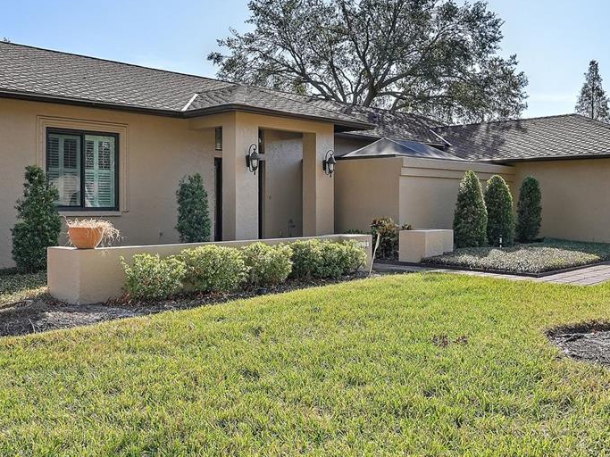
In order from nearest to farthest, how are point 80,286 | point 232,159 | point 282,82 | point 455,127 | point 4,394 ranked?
point 4,394 < point 80,286 < point 232,159 < point 455,127 < point 282,82

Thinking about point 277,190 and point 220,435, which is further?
point 277,190

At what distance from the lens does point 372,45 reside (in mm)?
30678

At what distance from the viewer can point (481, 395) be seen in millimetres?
4142

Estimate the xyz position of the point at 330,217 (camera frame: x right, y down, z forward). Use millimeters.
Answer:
(675, -305, 14812)

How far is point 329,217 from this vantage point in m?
14.8

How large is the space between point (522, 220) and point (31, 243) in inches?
511

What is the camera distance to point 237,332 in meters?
5.89

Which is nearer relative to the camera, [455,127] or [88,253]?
[88,253]

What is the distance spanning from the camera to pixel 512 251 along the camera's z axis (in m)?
13.2

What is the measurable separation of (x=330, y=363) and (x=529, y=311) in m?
3.32

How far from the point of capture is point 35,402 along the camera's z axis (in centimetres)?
403

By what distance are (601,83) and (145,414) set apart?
6025 cm

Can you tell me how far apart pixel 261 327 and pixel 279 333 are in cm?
33

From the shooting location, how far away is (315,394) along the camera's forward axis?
416 centimetres

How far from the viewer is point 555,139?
60.3 ft

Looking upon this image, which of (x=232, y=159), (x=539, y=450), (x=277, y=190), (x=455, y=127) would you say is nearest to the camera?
(x=539, y=450)

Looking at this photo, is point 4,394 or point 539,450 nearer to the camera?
point 539,450

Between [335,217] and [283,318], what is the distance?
950 cm

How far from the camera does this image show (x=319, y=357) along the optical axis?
507cm

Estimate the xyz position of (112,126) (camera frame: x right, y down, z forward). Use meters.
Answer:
(-4.16, -2.21, 11.82)

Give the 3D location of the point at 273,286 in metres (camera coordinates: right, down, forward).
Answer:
(-0.52, 0.95, 9.15)

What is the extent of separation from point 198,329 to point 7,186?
22.2 feet
